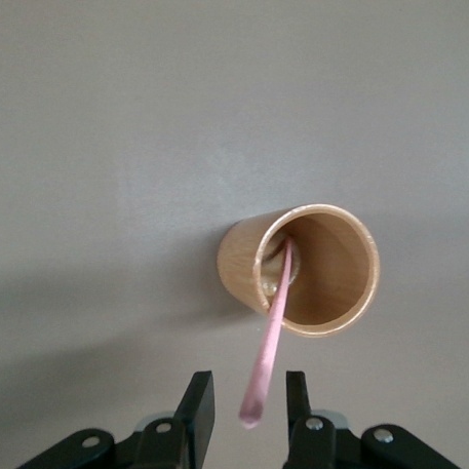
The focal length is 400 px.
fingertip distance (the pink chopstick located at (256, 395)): 1.3 centimetres.
